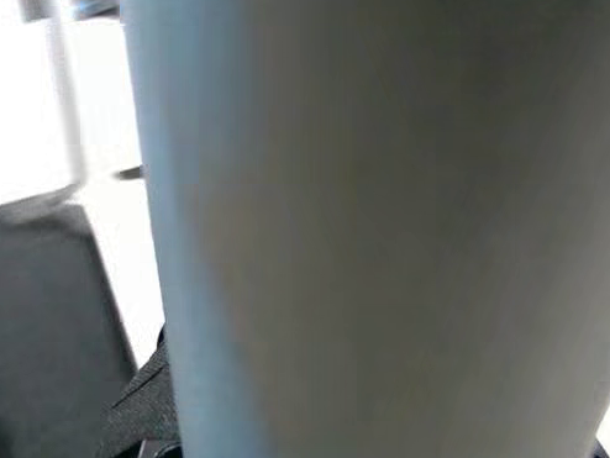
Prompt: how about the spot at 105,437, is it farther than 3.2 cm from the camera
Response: yes

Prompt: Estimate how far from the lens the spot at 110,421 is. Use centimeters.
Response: ~6.9 cm

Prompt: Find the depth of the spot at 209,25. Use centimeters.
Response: ~4.0 cm

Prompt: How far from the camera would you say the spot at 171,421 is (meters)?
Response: ~0.066 m

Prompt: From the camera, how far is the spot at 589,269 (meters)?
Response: ~0.045 m

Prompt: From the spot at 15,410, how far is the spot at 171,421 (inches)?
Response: ~10.8 in

